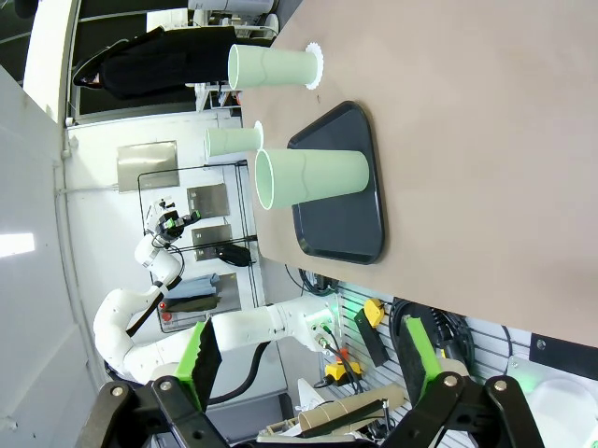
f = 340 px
> The point at (390,128) is how far from the camera? Give it in metres. Answer in a sentence.
The depth at the point at (390,128) is 0.44 m.
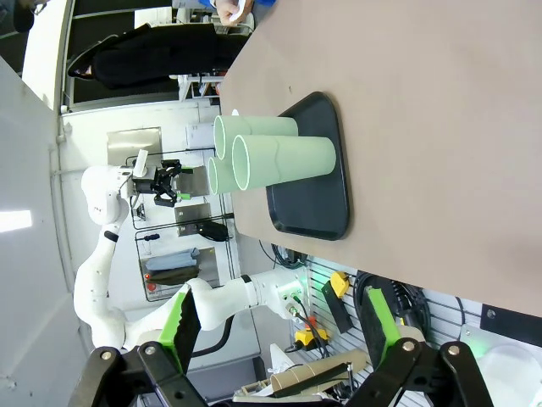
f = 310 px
> The point at (215,271) is how far from the camera? Give it in metres. Answer in a sentence.
The depth at the point at (215,271) is 4.26 m.
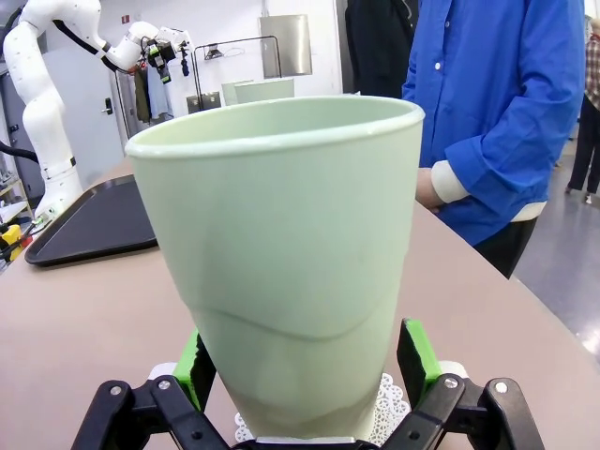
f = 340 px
> The point at (577,312) is how far from the camera? Give it in metres. Answer in a sentence.
The depth at the point at (577,312) is 1.34 m.
